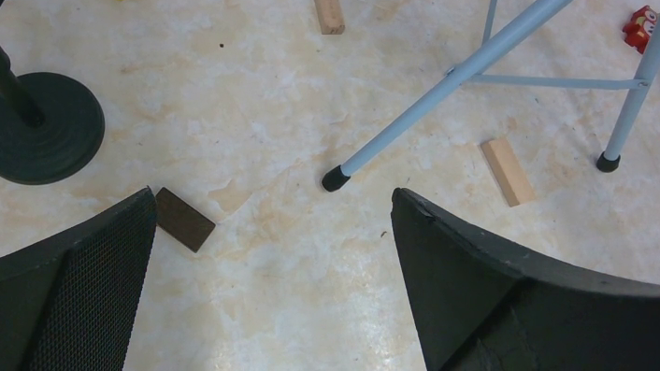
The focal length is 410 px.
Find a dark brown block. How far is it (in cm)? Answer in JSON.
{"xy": [189, 226], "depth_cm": 36.0}
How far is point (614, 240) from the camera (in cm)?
45.0
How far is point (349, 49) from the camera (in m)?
0.478
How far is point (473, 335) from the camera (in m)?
0.090
